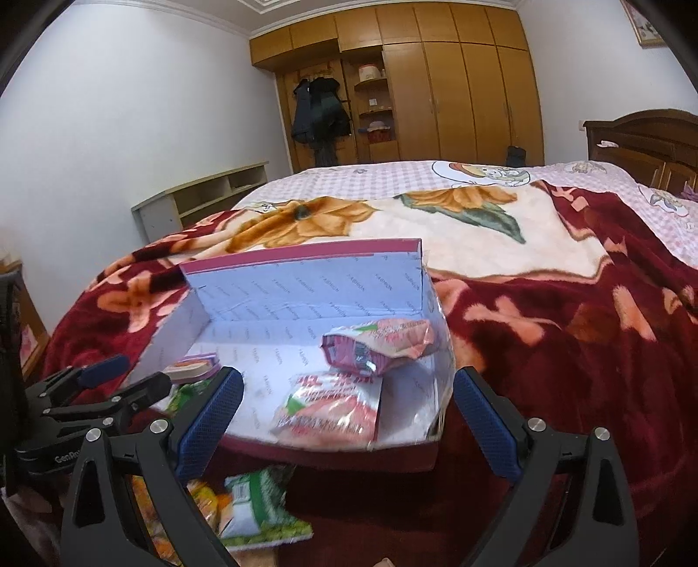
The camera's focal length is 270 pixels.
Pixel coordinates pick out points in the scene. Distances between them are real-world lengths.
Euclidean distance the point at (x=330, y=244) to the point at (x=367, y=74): 3.08 m
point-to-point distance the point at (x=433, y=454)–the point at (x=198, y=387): 0.19 m
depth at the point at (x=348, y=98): 2.60 m
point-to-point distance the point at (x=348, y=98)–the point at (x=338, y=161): 0.83 m
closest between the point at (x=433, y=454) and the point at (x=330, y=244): The point at (x=433, y=454)
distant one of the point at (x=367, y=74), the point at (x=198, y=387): The point at (x=367, y=74)
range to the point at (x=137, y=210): 1.21 m
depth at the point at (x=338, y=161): 3.04 m
